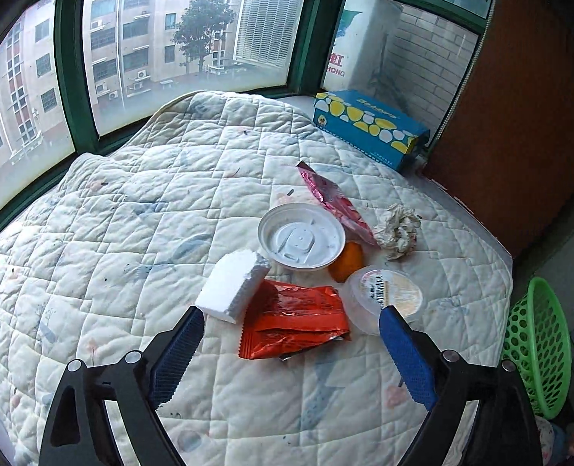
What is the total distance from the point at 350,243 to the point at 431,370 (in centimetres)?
19.6

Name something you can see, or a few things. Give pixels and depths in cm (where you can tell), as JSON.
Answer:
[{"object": "clear lidded cup", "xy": [384, 296]}, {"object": "blue tissue box", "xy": [367, 127], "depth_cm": 39.3}, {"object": "red wrapper", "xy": [294, 321], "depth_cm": 18.3}, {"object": "basket", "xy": [539, 344]}, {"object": "white quilt", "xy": [119, 233], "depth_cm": 23.7}, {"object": "white lid", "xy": [302, 235], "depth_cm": 26.6}]

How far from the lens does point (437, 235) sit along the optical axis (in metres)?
0.316

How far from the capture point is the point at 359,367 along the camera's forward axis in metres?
0.187

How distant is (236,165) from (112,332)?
28.5cm

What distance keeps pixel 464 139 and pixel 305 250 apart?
0.391 m

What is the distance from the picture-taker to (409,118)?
43.6 centimetres

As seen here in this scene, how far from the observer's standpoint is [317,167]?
0.368m

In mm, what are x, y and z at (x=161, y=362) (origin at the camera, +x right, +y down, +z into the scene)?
(-45, 45, 65)

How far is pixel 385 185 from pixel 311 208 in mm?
168

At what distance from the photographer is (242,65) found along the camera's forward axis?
493 millimetres

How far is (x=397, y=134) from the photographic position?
359 mm

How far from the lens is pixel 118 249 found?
225 mm

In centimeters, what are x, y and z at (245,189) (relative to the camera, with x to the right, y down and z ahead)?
(-5.6, -6.0, 31.5)

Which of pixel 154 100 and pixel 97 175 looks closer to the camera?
pixel 97 175

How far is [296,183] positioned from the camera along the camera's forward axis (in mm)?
337

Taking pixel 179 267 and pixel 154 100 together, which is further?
pixel 154 100
